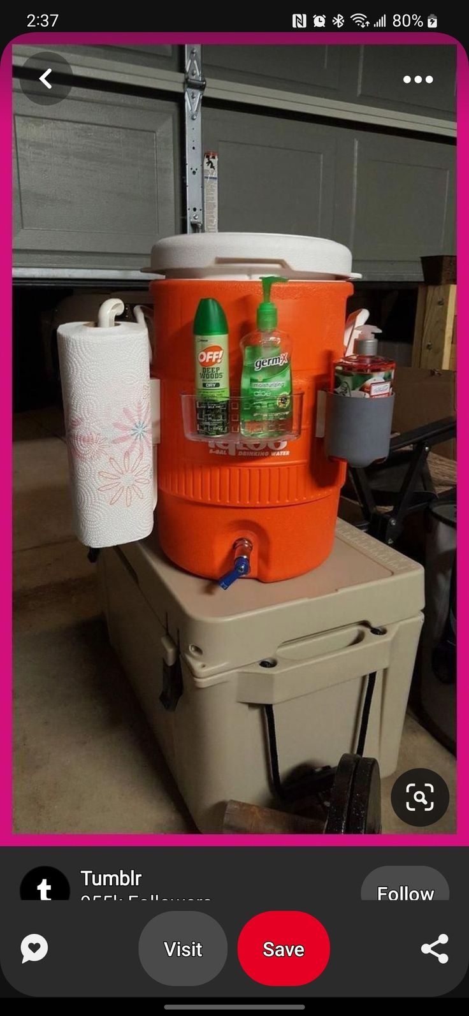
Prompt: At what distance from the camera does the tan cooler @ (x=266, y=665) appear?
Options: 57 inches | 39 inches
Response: 39 inches

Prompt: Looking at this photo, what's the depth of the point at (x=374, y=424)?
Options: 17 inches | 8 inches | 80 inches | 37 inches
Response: 37 inches

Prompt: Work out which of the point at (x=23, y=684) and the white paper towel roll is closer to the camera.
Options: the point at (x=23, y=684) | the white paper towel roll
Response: the white paper towel roll

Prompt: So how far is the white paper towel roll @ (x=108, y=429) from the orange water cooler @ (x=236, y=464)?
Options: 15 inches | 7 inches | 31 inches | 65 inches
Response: 7 inches

